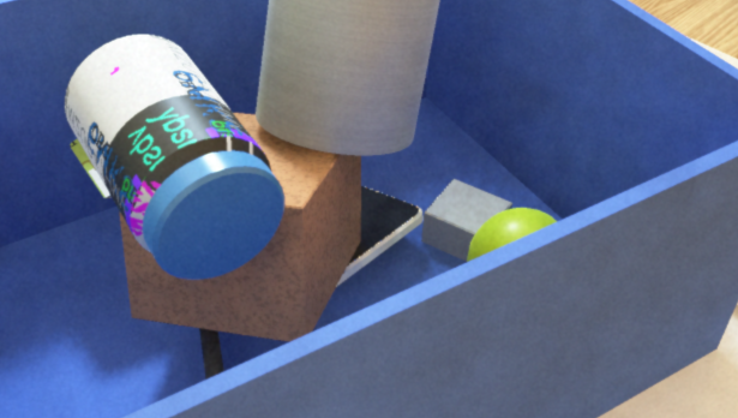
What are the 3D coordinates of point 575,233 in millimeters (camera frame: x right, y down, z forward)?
(84, 10, 372)

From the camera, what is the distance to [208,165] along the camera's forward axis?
0.376m

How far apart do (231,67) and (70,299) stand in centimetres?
18.0

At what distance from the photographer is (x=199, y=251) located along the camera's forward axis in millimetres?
395

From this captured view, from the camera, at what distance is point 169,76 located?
16.34 inches

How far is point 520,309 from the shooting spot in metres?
0.386

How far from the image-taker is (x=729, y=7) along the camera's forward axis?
2477mm

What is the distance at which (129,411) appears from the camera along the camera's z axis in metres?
0.498

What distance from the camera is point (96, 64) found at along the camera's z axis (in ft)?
1.395

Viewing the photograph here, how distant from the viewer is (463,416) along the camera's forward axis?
41.7 centimetres

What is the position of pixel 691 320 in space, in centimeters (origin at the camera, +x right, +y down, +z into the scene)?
(17.4, 6.0, 49.8)

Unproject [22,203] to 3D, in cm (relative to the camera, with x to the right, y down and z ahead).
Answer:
(-22.0, -0.3, 57.5)

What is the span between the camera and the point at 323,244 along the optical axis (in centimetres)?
47.0
